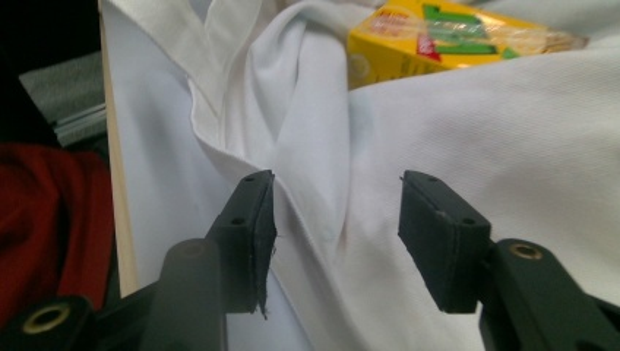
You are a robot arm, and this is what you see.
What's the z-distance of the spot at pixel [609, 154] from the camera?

10.3 cm

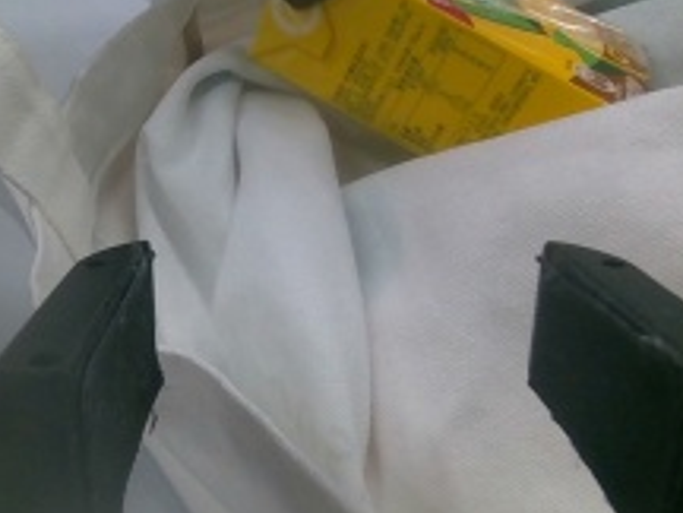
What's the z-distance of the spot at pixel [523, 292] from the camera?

14.6 cm

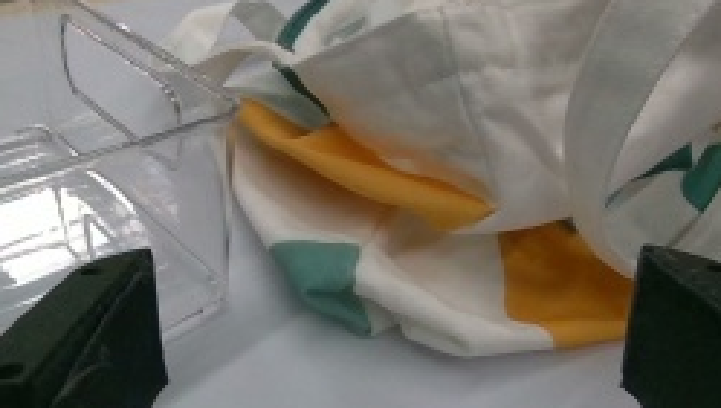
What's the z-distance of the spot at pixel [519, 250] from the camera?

25.5 cm

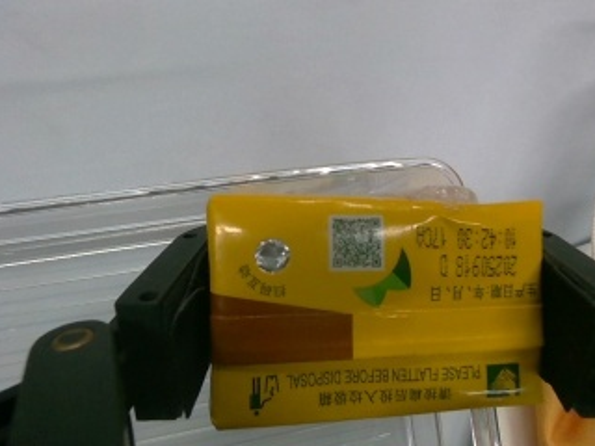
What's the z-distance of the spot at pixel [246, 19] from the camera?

18.2 cm

